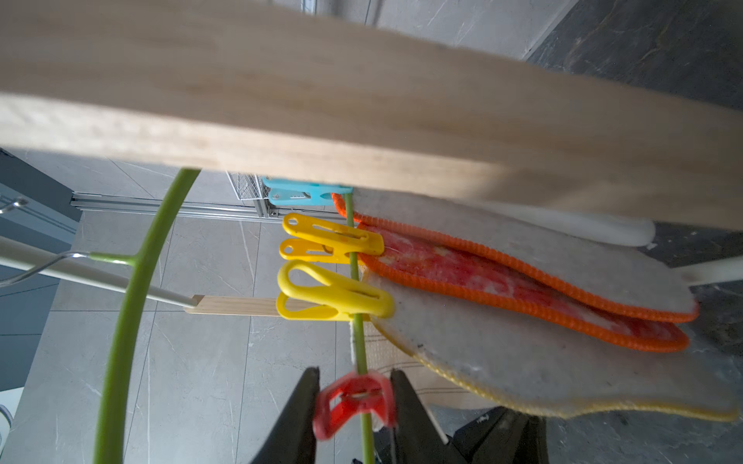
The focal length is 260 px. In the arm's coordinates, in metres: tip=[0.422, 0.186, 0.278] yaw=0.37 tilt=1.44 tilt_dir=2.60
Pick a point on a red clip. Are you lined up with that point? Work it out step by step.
Red clip: pixel (365, 392)
Going straight down, the gripper lands at: (359, 380)
Error right in the picture ≈ -0.011 m (measured in the arm's xy plane; from this camera angle, the point appears right of the landing spot)
Error up in the picture ≈ -0.004 m
Picture right, in the arm's axes = (cos(yaw), sin(yaw)) = (cos(0.37), sin(0.37)) = (0.932, 0.362)
Picture up, in the arm's axes = (-sin(yaw), cos(yaw)) = (-0.362, 0.932)
Move = error right × picture right + error up × picture up = -0.011 × (0.932, 0.362) + (-0.004) × (-0.362, 0.932) = (-0.009, -0.008) m
Goal = tip + move = (0.422, 0.186) + (-0.009, -0.008) = (0.413, 0.178) m
Length of the move = √((-0.009)² + (-0.008)²) = 0.012 m
Lined up (within 0.02 m)? 0.012 < 0.02, so yes
